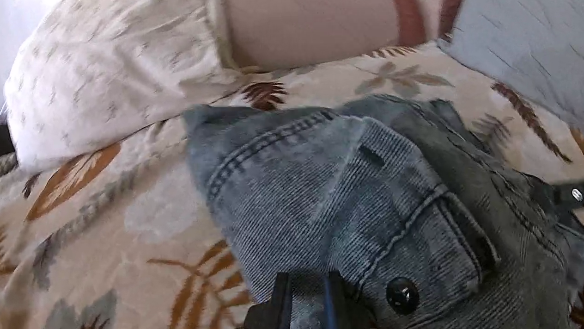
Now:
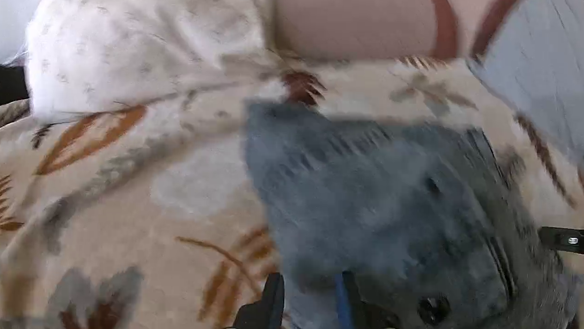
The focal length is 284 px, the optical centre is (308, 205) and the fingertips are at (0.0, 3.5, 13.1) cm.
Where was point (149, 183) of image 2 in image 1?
[122, 213]
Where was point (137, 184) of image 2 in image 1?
[112, 216]
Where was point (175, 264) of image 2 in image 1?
[146, 285]
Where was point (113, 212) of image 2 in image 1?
[92, 245]
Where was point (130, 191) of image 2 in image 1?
[106, 223]
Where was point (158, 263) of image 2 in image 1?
[132, 287]
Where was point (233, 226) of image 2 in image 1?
[198, 241]
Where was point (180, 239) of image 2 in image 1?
[151, 261]
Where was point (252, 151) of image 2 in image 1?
[193, 165]
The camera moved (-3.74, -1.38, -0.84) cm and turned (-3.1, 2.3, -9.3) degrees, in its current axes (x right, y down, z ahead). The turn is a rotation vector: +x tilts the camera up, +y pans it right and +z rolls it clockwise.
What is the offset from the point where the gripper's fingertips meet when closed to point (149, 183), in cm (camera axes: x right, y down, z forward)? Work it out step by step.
Same point in image 1: (122, 213)
Lens distortion: too large to triangulate
Depth ≈ 22.4 cm
Right of the camera ≈ -14.1 cm
Down from the camera ≈ -2.0 cm
Offset = (right, down, depth) - fingertips = (-14.1, -2.0, 22.4) - (0.0, 3.5, 13.1) = (-14.1, -5.5, 9.3) cm
Would the fingertips close on that exact spot? no
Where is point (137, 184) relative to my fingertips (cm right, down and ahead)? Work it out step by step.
Same point in image 1: (112, 216)
Lens distortion: too large to triangulate
Depth ≈ 22.1 cm
Right of the camera ≈ -15.3 cm
Down from the camera ≈ -1.9 cm
Offset = (right, down, depth) - fingertips = (-15.3, -1.9, 22.1) - (0.0, 3.5, 13.1) = (-15.3, -5.4, 9.0) cm
Would the fingertips close on that exact spot? no
